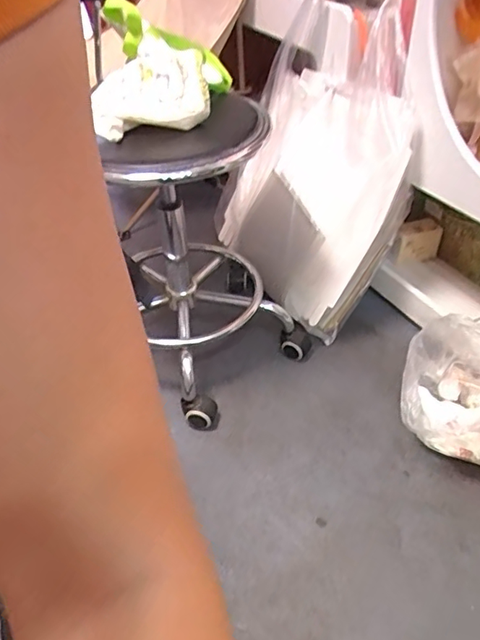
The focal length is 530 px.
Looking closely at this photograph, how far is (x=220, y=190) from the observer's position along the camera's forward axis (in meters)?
1.532

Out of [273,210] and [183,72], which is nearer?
[183,72]

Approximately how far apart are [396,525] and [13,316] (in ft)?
2.832

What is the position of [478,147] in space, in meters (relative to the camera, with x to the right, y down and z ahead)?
(0.441, -0.319, 0.971)

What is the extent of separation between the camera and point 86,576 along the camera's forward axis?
0.516 feet

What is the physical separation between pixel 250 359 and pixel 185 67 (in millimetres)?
618

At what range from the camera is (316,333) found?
1.181 metres

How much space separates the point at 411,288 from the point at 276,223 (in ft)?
1.103

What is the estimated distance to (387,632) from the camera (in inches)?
30.08

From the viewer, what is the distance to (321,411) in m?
1.059

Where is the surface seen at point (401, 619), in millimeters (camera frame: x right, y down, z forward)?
(231, 428, 774)

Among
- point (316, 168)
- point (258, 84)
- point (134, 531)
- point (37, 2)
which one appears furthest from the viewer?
point (258, 84)

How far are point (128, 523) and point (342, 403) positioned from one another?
3.105 feet

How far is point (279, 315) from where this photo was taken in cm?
112.4

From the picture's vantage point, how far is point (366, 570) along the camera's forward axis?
821mm

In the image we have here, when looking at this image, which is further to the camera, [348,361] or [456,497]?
[348,361]

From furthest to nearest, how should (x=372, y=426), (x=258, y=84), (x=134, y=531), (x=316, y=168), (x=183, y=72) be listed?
(x=258, y=84), (x=316, y=168), (x=372, y=426), (x=183, y=72), (x=134, y=531)

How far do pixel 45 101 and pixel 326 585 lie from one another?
2.741ft

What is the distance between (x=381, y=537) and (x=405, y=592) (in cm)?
8.3

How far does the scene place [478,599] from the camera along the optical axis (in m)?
0.795

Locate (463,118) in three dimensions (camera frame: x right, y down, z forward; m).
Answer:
(0.393, -0.354, 0.923)

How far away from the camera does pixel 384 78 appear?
0.989m
